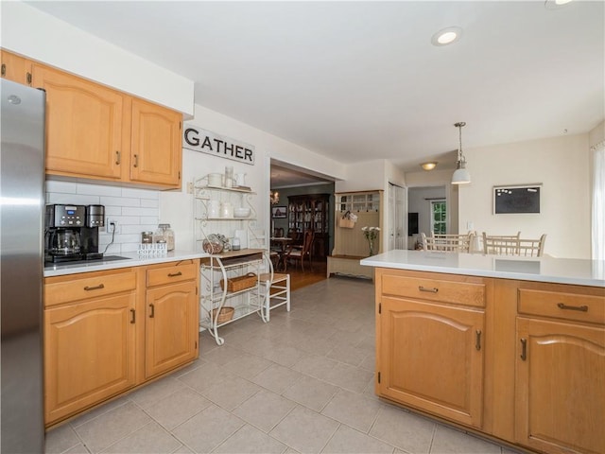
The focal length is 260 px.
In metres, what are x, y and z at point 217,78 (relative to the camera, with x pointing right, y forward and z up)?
(-0.78, 2.42, 1.37)

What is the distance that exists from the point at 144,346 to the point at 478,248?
4.36 meters

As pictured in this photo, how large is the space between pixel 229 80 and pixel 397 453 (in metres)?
3.00

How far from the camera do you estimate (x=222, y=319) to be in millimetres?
2857

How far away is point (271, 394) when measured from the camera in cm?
182

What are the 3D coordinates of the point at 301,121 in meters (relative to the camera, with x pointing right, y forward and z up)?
(-0.02, 3.43, 1.38)

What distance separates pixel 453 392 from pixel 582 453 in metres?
0.52

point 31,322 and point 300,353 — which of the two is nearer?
point 31,322

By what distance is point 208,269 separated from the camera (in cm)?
283

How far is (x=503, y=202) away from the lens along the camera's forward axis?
441 cm

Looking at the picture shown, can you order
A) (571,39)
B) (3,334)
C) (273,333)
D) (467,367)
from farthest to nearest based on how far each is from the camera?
(273,333) > (571,39) > (467,367) > (3,334)

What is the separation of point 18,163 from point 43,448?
136cm

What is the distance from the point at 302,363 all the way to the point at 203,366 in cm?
83

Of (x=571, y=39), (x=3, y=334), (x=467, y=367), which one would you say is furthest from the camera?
(x=571, y=39)

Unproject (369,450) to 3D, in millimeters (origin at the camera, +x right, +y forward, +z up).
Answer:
(346, 1361, -1161)

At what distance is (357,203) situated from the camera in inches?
232

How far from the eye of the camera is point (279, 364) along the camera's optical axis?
2.22 meters

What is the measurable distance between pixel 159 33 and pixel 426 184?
6.32 m

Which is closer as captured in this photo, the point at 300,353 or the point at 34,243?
the point at 34,243

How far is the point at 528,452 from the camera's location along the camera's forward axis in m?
1.33

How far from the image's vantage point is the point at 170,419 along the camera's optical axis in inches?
62.2

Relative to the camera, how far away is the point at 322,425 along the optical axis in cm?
155

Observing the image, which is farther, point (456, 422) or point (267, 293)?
point (267, 293)
